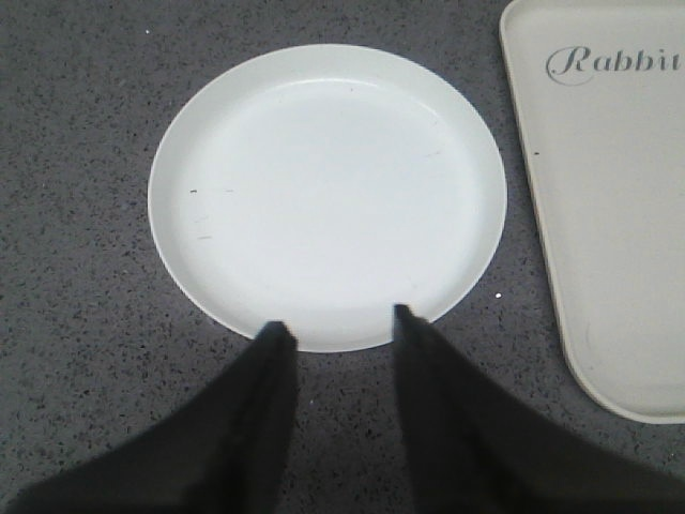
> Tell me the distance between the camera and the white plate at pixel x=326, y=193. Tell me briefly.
The white plate at pixel x=326, y=193 sits about 29.3 cm away.
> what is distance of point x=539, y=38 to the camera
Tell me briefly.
Close to 34.1 cm.
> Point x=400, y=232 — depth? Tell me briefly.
Depth: 28.1 cm.
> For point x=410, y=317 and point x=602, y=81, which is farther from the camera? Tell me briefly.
The more distant is point x=602, y=81.
